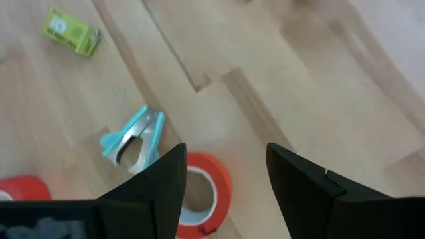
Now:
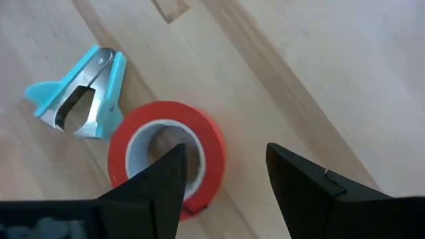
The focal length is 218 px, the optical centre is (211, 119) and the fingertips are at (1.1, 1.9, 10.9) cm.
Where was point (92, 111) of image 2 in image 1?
[140, 156]
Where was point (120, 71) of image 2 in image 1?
[161, 125]
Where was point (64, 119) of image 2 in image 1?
[119, 159]
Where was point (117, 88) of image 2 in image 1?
[158, 137]
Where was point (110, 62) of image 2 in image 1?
[154, 118]
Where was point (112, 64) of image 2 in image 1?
[156, 120]
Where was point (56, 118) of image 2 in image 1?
[116, 157]
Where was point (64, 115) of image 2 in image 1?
[119, 156]
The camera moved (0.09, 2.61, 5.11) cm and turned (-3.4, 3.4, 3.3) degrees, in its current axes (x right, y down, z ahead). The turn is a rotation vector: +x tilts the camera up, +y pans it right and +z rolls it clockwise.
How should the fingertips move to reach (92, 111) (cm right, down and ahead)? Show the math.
Match in image 1: (140, 156)
Lens distortion: small
Corrected for the turn = (140, 156) rotated by (3.4, -3.4, -3.3) degrees = (128, 148)
Disparity in y = 148 − 111 = 37 px
Pixels from centre = 148 − 119 = 29 px
Depth = (focal length × move down − pixels from centre × move ahead) ÷ disparity = (218 × 2.61 − 29 × 5.11) ÷ 37 = (568.98 − 148.19) ÷ 37 = 420.79 ÷ 37 = 11.4 cm
Right of the camera = (x − centre x) × depth ÷ focal length = (92 − 211) × 11.4 ÷ 218 = -6.2 cm
Down from the camera = (y − centre y) × depth ÷ focal length = (111 − 119) × 11.4 ÷ 218 = -0.4 cm
Offset = (right, down, depth) − fingertips = (-6.2, -0.4, 11.4) − (1.1, 1.9, 10.9) = (-7.3, -2.3, 0.5) cm
If I closed now, would that point be between the fingertips? no
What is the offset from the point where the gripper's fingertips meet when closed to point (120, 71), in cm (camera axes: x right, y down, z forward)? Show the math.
Match in image 1: (161, 125)
Lens distortion: small
Corrected for the turn = (161, 125) rotated by (3.4, -3.4, -3.3) degrees = (147, 115)
Disparity in y = 115 − 71 = 44 px
Pixels from centre = 115 − 119 = -4 px
Depth = (focal length × move down − pixels from centre × move ahead) ÷ disparity = (218 × 2.61 − (-4) × 5.11) ÷ 44 = (568.98 − (-20.44)) ÷ 44 = 589.42 ÷ 44 = 13.4 cm
Right of the camera = (x − centre x) × depth ÷ focal length = (120 − 211) × 13.4 ÷ 218 = -5.6 cm
Down from the camera = (y − centre y) × depth ÷ focal length = (71 − 119) × 13.4 ÷ 218 = -3.0 cm
Offset = (right, down, depth) − fingertips = (-5.6, -3.0, 13.4) − (1.1, 1.9, 10.9) = (-6.7, -4.9, 2.5) cm
If I closed now, would that point be between the fingertips? no
